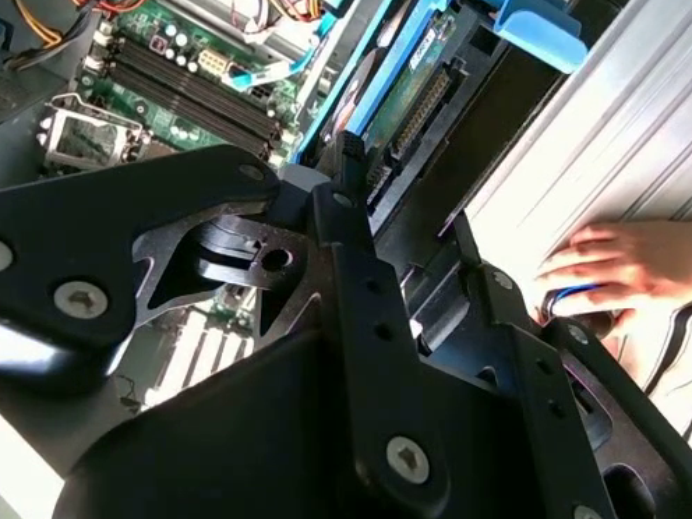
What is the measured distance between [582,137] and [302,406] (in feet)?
1.442

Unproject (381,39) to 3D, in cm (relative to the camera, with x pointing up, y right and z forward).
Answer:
(7.0, 1.1, 17.1)

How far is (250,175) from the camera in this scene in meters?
0.113

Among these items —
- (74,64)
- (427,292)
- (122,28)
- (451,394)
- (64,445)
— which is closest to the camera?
(64,445)

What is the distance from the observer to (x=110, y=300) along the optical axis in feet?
0.233

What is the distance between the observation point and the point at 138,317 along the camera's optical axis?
0.094 m

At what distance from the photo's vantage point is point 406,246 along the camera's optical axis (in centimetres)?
14.5

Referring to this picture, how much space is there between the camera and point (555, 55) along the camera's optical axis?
0.384 ft

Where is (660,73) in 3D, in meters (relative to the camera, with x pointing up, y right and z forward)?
(0.145, 0.246, 0.416)

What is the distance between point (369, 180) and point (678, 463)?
8.8 cm

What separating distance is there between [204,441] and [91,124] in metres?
0.427

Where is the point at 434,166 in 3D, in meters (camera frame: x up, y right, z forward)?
(0.023, 0.022, 0.135)

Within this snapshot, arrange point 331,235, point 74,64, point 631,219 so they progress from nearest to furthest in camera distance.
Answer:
point 331,235 → point 74,64 → point 631,219

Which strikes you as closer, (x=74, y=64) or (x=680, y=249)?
(x=74, y=64)

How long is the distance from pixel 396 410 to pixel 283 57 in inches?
15.08

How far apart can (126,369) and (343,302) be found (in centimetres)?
39.4

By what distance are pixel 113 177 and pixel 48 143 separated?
1.265 feet

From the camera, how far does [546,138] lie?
0.449 m

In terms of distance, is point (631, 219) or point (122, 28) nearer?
point (122, 28)

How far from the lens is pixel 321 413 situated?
0.076 metres

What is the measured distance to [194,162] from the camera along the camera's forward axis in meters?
0.105

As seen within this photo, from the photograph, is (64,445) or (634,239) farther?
(634,239)

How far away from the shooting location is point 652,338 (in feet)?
1.778
